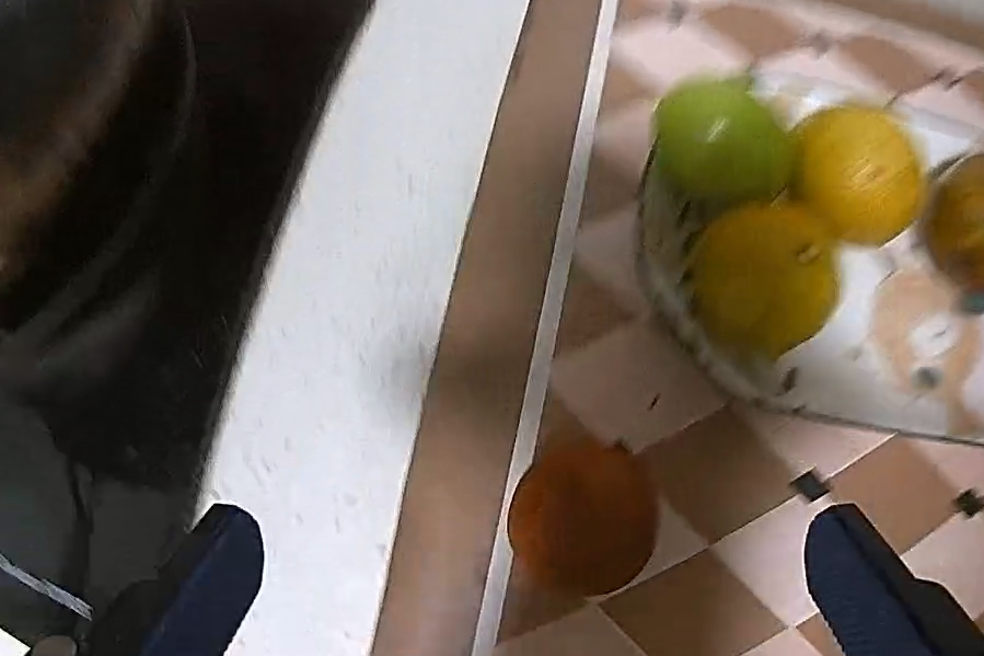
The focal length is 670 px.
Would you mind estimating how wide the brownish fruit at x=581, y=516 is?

5.3 centimeters wide.

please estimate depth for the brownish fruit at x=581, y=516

Close to 21.5 centimeters.

